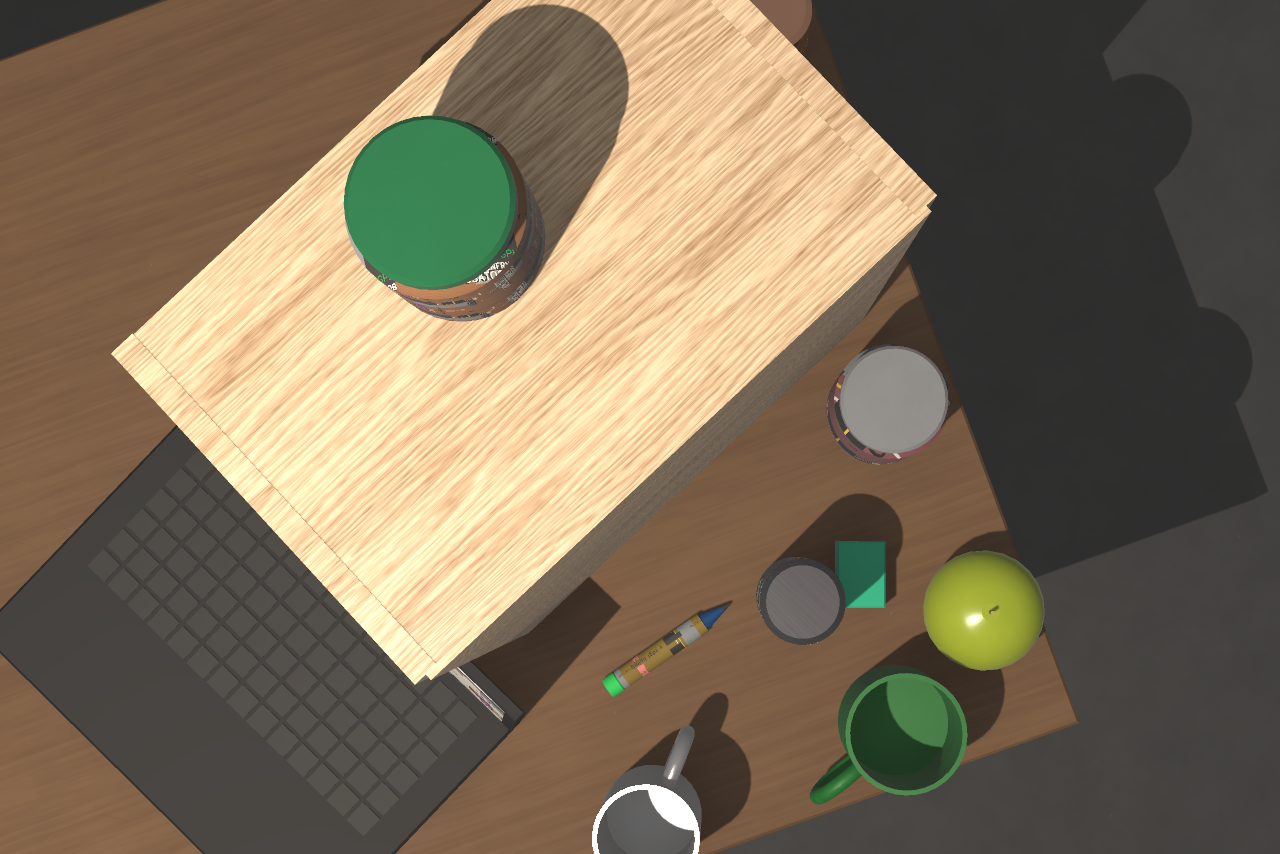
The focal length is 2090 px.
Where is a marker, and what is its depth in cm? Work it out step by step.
Pixel: (661, 651)
Edge pixels: (607, 688), (728, 604)
Size in the image = sqrt((728 - 607)**2 + (688 - 604)**2) = 147 px
Physical size ~ 9.9 cm
Depth = focal length * physical size / size in the image = 2090 * 9.9 / 147 = 140.8 cm
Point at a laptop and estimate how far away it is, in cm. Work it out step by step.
Pixel: (239, 675)
Edge pixels: (87, 519), (415, 831)
Size in the image = sqrt((415 - 87)**2 + (831 - 519)**2) = 453 px
Physical size ~ 30.8 cm
Depth = focal length * physical size / size in the image = 2090 * 30.8 / 453 = 142.1 cm
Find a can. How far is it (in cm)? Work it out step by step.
Pixel: (800, 600)
Edge pixels: (756, 601), (845, 601)
Size in the image = 845 - 756 = 89 px
Physical size ~ 5.4 cm
Depth = focal length * physical size / size in the image = 2090 * 5.4 / 89 = 126.8 cm
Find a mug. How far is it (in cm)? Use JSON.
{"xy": [896, 734], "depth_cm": 140.4}
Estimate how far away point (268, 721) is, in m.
1.413
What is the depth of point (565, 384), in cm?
95.0
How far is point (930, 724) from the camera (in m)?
1.404
